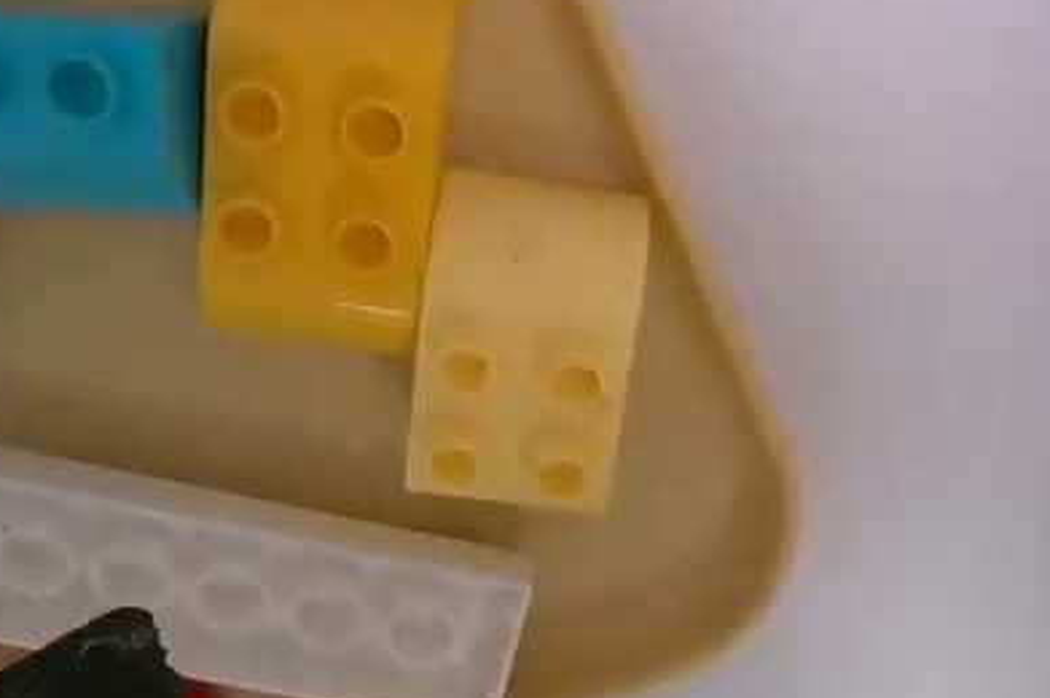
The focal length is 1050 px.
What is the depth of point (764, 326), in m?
0.181
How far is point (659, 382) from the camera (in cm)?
17.9
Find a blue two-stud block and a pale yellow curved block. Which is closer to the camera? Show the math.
Blue two-stud block: at (46, 106), depth ≈ 13.1 cm
Pale yellow curved block: at (533, 350), depth ≈ 15.4 cm
Comparison: 13.1 < 15.4
Closer to the camera: blue two-stud block
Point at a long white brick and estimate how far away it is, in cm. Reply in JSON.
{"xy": [232, 581], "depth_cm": 17.4}
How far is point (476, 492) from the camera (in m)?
0.162
